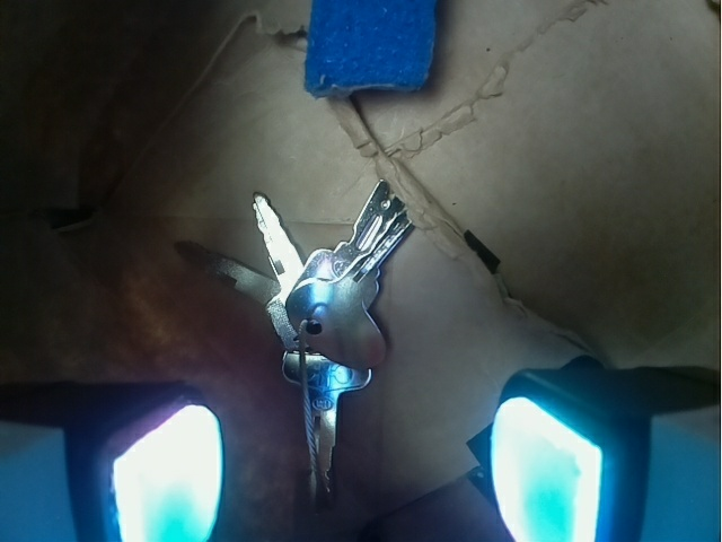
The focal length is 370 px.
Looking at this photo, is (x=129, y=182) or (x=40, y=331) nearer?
(x=40, y=331)

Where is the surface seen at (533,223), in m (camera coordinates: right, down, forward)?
(0.054, -0.015, 0.105)

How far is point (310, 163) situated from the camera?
0.113 meters

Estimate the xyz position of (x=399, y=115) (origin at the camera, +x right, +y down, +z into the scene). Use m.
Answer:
(0.016, -0.046, 0.106)

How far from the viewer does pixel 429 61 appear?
85 mm

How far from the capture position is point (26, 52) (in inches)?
3.11

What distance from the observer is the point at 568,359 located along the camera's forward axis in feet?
0.350

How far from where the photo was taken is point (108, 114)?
0.113 m

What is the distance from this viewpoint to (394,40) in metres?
0.083

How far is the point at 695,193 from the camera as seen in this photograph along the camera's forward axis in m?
0.094

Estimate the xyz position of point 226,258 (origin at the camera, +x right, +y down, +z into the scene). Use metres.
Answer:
(-0.039, -0.006, 0.125)

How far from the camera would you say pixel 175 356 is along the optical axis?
12.8cm

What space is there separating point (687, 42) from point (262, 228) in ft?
0.439

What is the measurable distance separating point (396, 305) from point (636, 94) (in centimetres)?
8.9

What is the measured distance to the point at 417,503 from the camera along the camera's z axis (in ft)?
0.416

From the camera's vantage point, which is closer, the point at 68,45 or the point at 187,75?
the point at 68,45

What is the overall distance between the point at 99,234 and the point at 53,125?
0.138 feet

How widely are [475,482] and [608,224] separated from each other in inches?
3.60

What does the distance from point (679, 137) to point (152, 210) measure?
162mm

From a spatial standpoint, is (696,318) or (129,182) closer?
(696,318)

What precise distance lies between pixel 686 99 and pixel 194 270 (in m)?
0.157
